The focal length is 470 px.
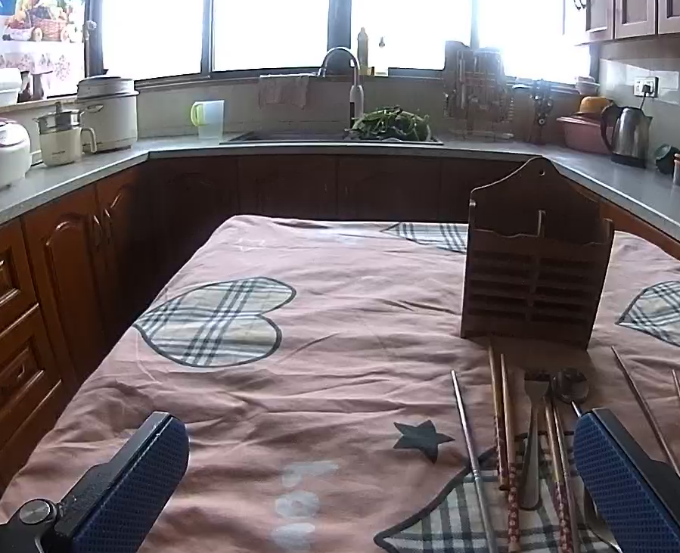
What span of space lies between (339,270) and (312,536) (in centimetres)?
42.0

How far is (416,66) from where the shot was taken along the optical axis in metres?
2.088

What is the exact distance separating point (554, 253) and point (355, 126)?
147.0cm

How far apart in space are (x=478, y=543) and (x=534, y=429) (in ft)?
0.390

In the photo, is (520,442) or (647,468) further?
(520,442)

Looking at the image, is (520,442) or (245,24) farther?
(245,24)

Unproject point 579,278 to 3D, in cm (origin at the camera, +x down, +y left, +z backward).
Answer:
(0.2, -23.5, -41.7)

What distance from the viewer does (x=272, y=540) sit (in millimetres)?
245

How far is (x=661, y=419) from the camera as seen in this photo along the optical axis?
1.044 feet

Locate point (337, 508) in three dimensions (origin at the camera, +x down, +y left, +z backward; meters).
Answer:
(0.146, 0.004, -0.270)

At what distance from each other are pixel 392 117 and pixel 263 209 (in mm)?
611

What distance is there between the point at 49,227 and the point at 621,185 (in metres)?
1.506

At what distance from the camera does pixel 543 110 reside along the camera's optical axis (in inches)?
69.21

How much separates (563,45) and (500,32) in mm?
337

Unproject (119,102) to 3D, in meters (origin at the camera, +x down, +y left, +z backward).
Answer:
(-0.672, 0.872, -1.592)

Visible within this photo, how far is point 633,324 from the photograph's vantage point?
481 millimetres

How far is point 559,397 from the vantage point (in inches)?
14.34

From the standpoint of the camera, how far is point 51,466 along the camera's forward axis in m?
0.283

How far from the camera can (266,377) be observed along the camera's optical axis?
39.9cm

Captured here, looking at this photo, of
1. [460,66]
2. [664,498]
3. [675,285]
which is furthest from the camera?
[460,66]

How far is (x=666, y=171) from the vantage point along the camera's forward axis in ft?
4.376

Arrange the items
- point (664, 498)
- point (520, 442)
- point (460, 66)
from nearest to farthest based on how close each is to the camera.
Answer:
point (664, 498) → point (520, 442) → point (460, 66)

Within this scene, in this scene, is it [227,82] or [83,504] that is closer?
[83,504]
